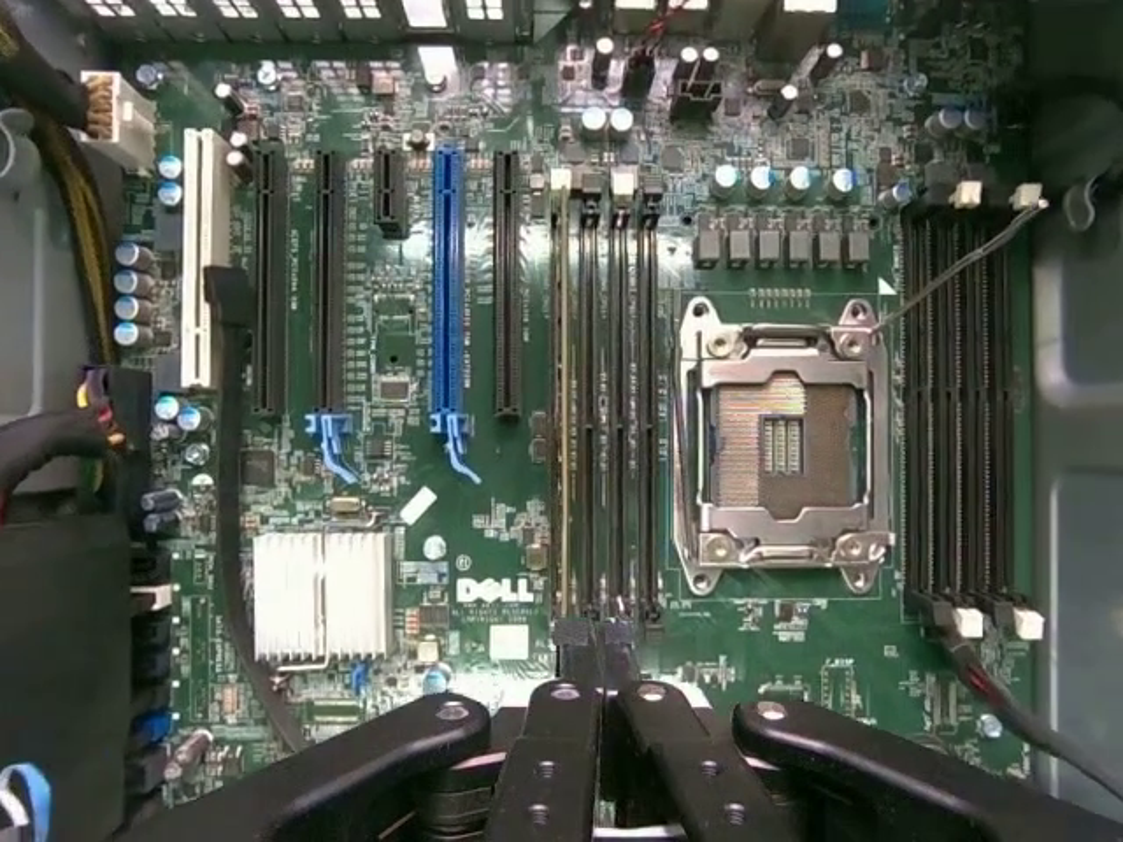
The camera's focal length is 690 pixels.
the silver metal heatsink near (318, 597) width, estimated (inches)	1.8
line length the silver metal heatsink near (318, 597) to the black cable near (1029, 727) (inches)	8.8
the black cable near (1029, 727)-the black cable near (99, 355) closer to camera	black cable near (1029, 727)
